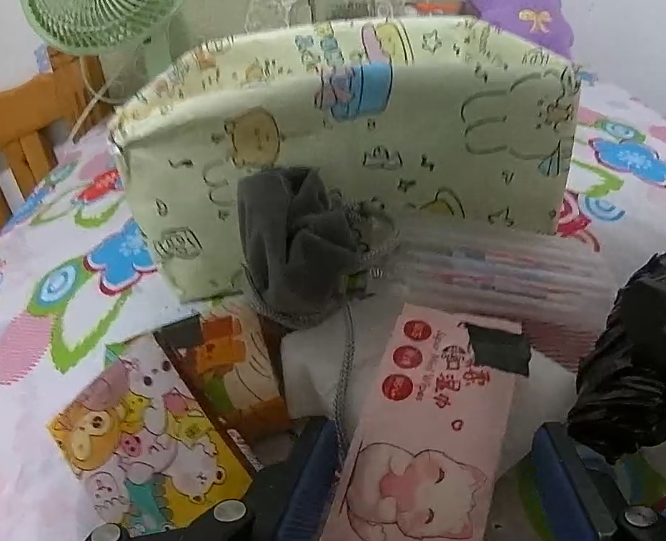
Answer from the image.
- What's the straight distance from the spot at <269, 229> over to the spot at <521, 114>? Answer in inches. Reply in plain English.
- The 3D distance between the spot at <269, 229> and the spot at <521, 114> comes to 4.2 inches.
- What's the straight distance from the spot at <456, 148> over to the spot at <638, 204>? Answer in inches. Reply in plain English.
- The 3D distance between the spot at <456, 148> and the spot at <638, 204> comes to 6.3 inches.
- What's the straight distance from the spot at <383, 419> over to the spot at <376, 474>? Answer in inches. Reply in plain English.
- The 3D distance between the spot at <383, 419> and the spot at <376, 474> comes to 0.6 inches.
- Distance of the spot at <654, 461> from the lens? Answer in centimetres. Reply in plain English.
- The estimated depth of the spot at <654, 461> from the camera is 11.3 centimetres.
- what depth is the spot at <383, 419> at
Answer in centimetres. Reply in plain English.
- The z-distance from the camera to the spot at <383, 419> is 11.3 centimetres.
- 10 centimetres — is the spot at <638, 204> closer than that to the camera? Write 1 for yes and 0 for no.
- 0
